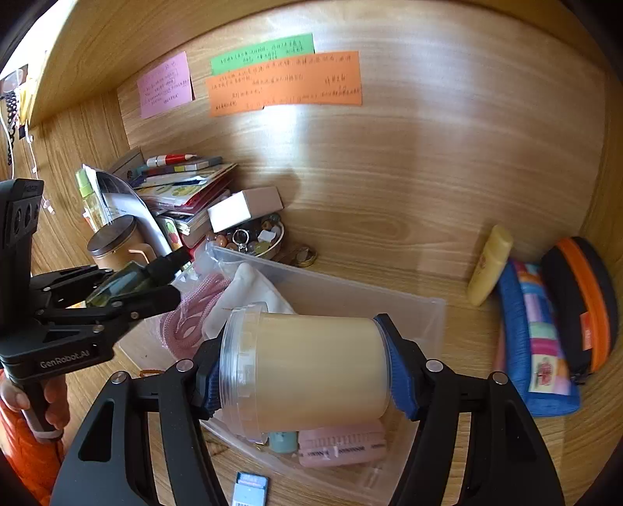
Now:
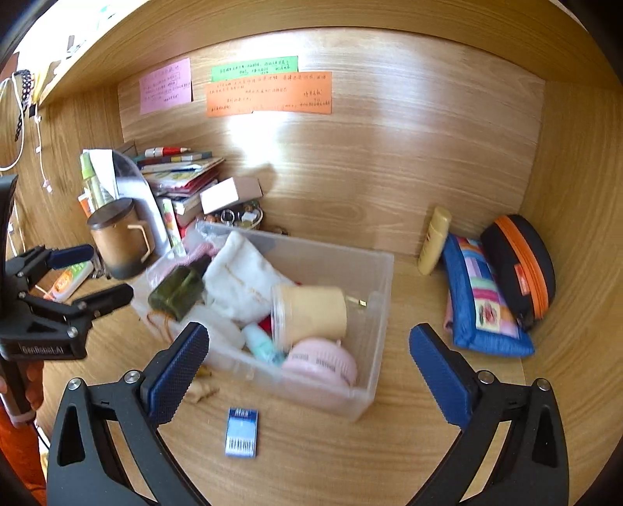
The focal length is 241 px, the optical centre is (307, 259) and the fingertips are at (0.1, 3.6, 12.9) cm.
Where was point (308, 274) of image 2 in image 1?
[337, 314]
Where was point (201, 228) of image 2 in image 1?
[210, 251]
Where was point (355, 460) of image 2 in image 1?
out of view
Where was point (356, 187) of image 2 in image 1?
[396, 198]
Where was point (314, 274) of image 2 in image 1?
[345, 314]
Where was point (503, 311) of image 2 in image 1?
[559, 366]
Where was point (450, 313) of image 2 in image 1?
[501, 362]
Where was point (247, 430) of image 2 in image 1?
[255, 496]
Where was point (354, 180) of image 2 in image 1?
[394, 189]
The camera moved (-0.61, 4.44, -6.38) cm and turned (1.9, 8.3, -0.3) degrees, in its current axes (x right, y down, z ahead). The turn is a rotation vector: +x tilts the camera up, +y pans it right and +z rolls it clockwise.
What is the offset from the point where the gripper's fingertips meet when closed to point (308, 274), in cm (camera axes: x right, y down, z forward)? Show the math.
Match in image 1: (337, 314)
Lens distortion: small
Without the rotation = (337, 314) rotated by (-1.9, -8.3, 0.3) degrees = (302, 322)
Shift in y = 322 - 274 = 48 px
Pixels from centre = 322 - 259 = 63 px
Depth = (focal length × move down - pixels from centre × move ahead) / shift = (241 × 4.44 - 63 × (-6.38)) / 48 = (1070.04 - (-401.94)) / 48 = 1471.98 / 48 = 30.7 cm
Right of the camera = (x - centre x) × depth / focal length = (308 - 307) × 30.7 / 241 = 0.1 cm
Down from the camera = (y - centre y) × depth / focal length = (274 - 259) × 30.7 / 241 = 1.9 cm
Offset = (right, down, depth) - fingertips = (0.1, 1.9, 30.7) - (0.1, 3.6, 12.9) = (0.0, -1.7, 17.8) cm
Between the fingers? no
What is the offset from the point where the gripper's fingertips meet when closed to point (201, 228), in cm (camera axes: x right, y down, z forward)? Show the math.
Match in image 1: (210, 251)
Lens distortion: small
Without the rotation = (210, 251) rotated by (-1.9, -8.3, 0.3) degrees = (167, 258)
Shift in x = 167 - 201 = -34 px
Pixels from centre = 167 - 307 = -140 px
Depth = (focal length × move right - pixels from centre × move ahead) / shift = (241 × (-0.61) - (-140) × (-6.38)) / (-34) = (-147.01 - 893.2) / (-34) = -1040.21 / (-34) = 30.6 cm
Right of the camera ≈ -14.5 cm
Down from the camera ≈ -4.2 cm
Offset = (right, down, depth) - fingertips = (-14.5, -4.2, 30.6) - (0.1, 3.6, 12.9) = (-14.6, -7.8, 17.7) cm
Between the fingers? no
